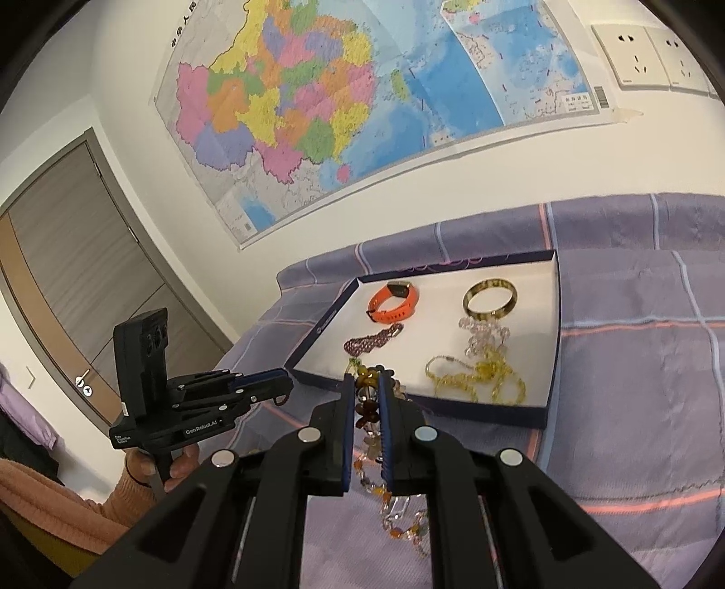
Straight-line distance, the wall map @ 344,99 to the spot at pixel 534,177: 294 millimetres.
In the real scene, the spot at pixel 202,446 and the spot at pixel 240,118 are separated by 610 millimetres, point to point.
From where the picture was taken, the wall map @ 344,99 is about 327 millimetres away.
Looking at the spot at pixel 240,118 and the spot at pixel 154,307, the camera sits closer to the spot at pixel 240,118.
Seen from the camera, of the spot at pixel 534,177 and the spot at pixel 277,91 the further one is the spot at pixel 277,91.
